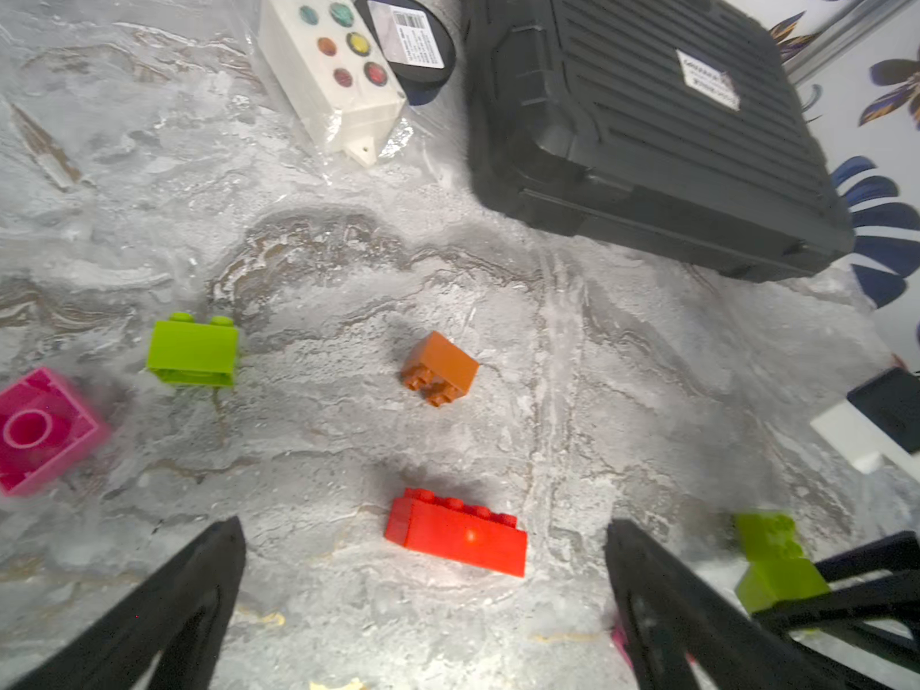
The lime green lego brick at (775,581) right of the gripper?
yes
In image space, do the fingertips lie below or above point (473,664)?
above
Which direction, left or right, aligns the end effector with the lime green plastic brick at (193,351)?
left
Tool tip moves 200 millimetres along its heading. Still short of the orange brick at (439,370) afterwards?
no
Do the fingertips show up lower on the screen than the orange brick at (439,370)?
yes
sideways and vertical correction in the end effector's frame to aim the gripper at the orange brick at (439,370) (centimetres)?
right: 0.7; down: 2.2
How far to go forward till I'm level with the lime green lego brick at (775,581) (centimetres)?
7.9
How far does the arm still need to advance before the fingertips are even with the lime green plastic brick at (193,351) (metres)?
0.078
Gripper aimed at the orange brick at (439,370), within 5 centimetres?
yes
